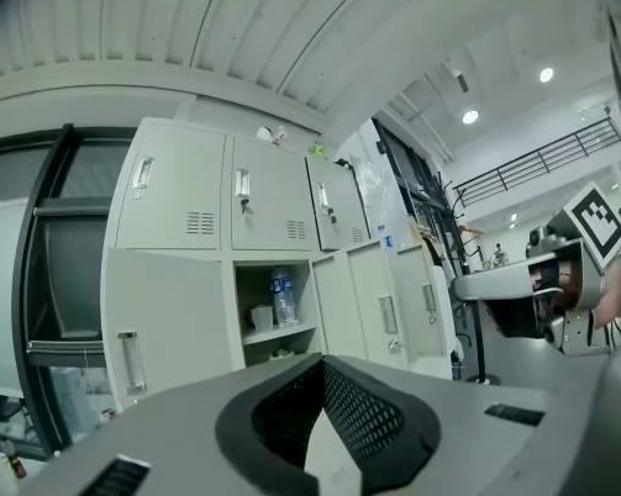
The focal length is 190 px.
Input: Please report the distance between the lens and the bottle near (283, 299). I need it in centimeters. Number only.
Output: 60.2
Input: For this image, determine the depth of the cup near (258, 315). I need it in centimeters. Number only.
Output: 54.4
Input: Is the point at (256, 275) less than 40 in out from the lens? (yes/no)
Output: Yes.
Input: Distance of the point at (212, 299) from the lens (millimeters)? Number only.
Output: 407
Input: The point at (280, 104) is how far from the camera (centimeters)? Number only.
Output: 133.4
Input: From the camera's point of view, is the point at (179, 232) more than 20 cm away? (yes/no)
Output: Yes.
